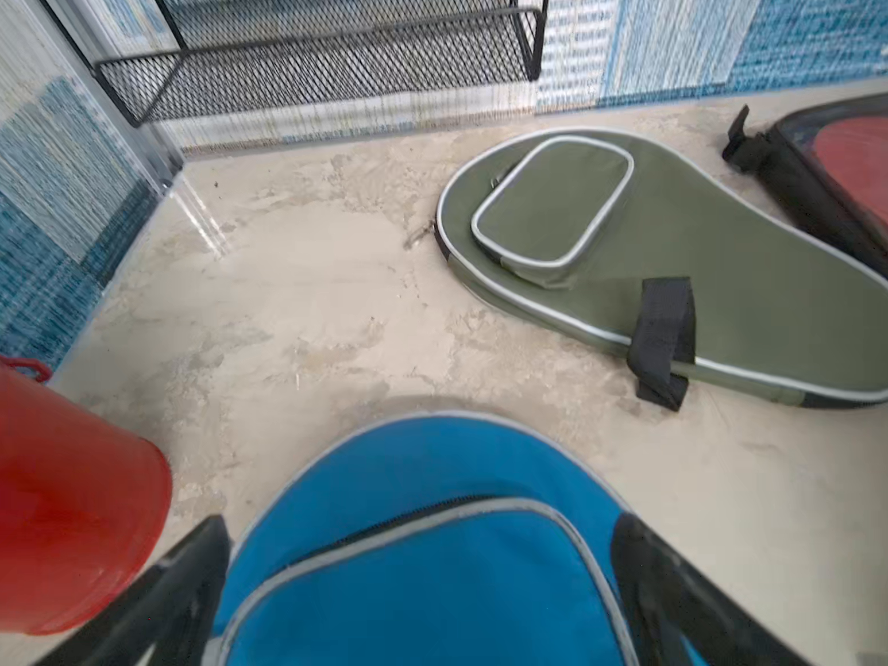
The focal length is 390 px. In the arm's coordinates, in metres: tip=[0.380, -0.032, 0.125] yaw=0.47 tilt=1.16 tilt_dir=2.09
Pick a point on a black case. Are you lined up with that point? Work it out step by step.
Black case: pixel (775, 154)
Going straight down, the gripper lands at: (442, 572)
Gap right in the picture: about 0.258 m
Gap up in the picture: about 0.246 m
Picture right, in the arm's axes = (cos(yaw), sin(yaw)) = (cos(0.47), sin(0.47)) = (0.892, 0.453)
Picture up, in the arm's axes = (-sin(yaw), cos(yaw)) = (-0.453, 0.892)
Move = gap right * picture right + gap up * picture up = 0.258 * (0.892, 0.453) + 0.246 * (-0.453, 0.892) = (0.119, 0.336) m
New position = tip + move = (0.380, -0.032) + (0.119, 0.336) = (0.499, 0.304) m
Distance to move = sqrt(0.119^2 + 0.336^2) = 0.356 m
Lined up (within 0.02 m)? 0.356 >= 0.02, so no
